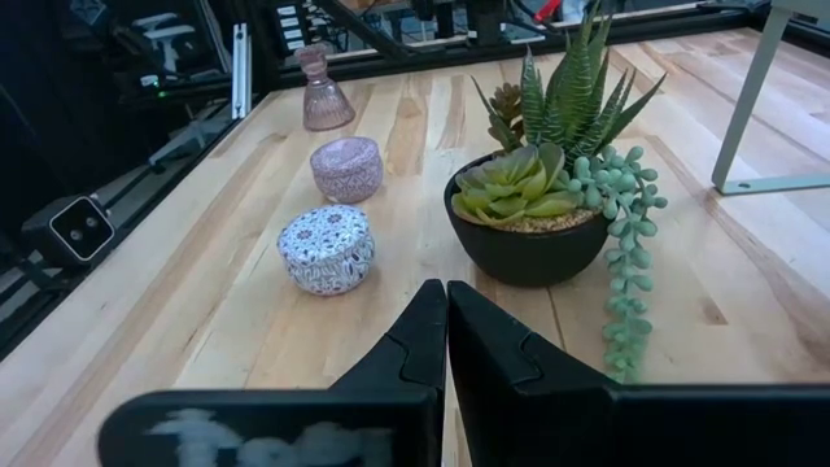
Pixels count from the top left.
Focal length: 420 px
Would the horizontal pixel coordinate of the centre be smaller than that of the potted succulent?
yes

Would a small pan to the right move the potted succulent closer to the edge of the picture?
no

